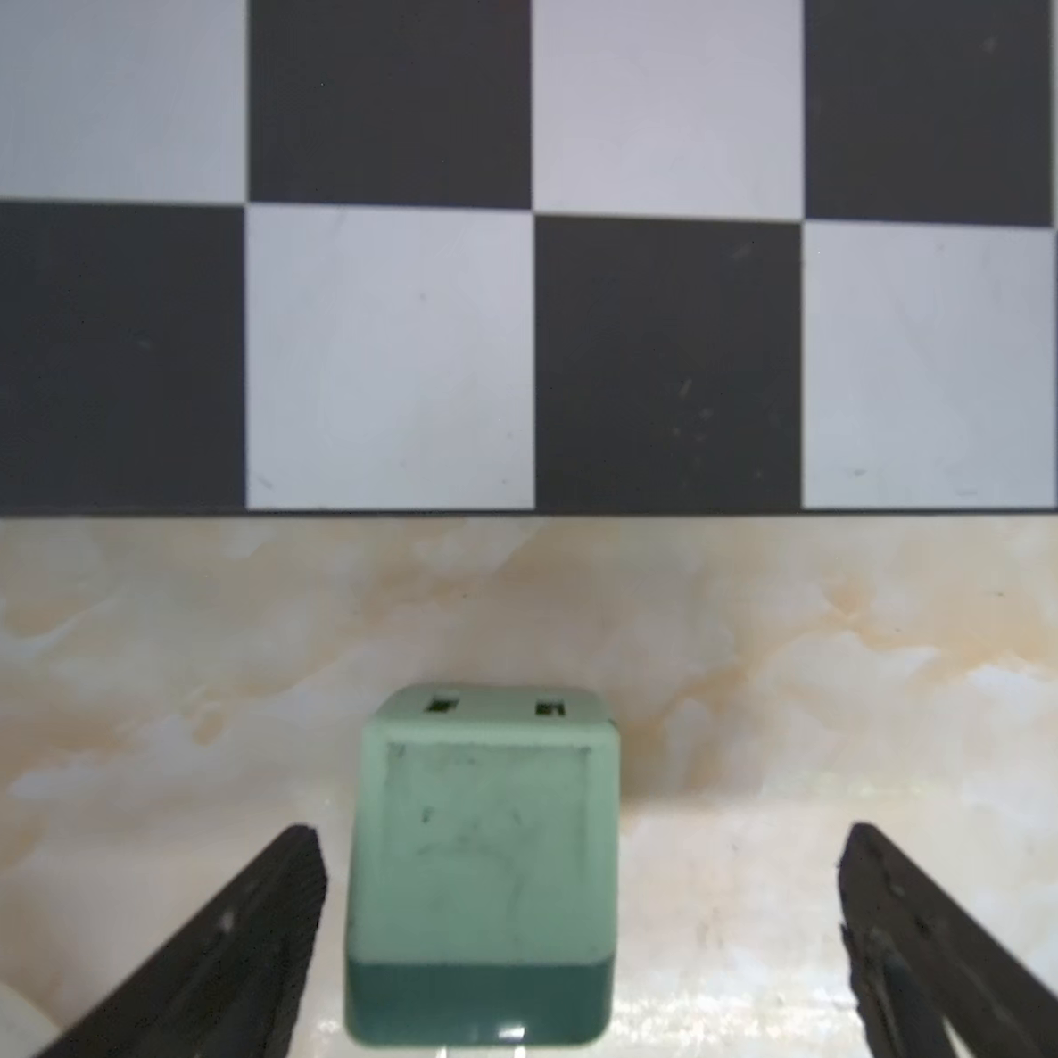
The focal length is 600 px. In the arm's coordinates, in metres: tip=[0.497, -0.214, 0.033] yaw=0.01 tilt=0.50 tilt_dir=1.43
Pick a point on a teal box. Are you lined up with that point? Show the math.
Teal box: at (481, 879)
Where the gripper would land: (587, 864)
Error right in the picture ≈ -0.016 m
Error up in the picture ≈ 0.002 m
Picture right, in the arm's axes = (cos(yaw), sin(yaw)) = (cos(0.01), sin(0.01)) = (1.000, 0.010)
Picture up, in the arm's axes = (-sin(yaw), cos(yaw)) = (-0.010, 1.000)
Move = error right × picture right + error up × picture up = -0.016 × (1.000, 0.010) + 0.002 × (-0.010, 1.000) = (-0.016, 0.002) m
Target = tip + move = (0.497, -0.214) + (-0.016, 0.002) = (0.481, -0.212) m
Length of the move = √((-0.016)² + 0.002²) = 0.016 m
Lined up (within 0.02 m)? 0.016 < 0.02, so yes
